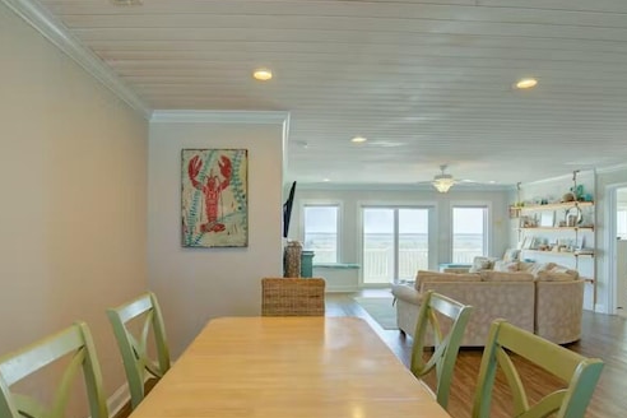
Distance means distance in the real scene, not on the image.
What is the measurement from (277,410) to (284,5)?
5.50 feet

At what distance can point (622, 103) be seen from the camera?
320 cm

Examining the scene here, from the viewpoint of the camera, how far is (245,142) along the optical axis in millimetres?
3368

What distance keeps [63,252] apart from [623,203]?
11.0 meters

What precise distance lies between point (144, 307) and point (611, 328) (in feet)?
19.6

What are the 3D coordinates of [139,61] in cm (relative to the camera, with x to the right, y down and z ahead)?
(-108, -90, 235)

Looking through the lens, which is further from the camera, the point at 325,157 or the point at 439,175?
the point at 439,175

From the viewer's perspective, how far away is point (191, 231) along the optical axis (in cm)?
327

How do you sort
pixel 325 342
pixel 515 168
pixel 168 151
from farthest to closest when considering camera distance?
pixel 515 168 → pixel 168 151 → pixel 325 342

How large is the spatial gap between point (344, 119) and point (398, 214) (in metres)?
5.57

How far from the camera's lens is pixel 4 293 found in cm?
156

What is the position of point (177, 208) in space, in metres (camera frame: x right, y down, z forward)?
(-1.19, 0.00, 3.28)

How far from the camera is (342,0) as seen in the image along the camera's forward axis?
5.80ft

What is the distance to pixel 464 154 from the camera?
5208mm

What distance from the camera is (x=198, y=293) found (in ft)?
10.7

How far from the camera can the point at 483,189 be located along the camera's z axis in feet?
29.0

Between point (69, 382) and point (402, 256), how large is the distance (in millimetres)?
8228

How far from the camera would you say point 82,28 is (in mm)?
1951

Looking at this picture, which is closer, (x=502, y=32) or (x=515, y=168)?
(x=502, y=32)

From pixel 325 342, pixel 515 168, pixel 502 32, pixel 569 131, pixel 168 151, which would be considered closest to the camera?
pixel 325 342

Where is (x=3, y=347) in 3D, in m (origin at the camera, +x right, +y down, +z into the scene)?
(-1.32, 0.59, 1.52)

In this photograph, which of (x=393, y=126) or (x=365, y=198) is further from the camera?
(x=365, y=198)

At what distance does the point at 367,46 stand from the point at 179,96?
1.54m
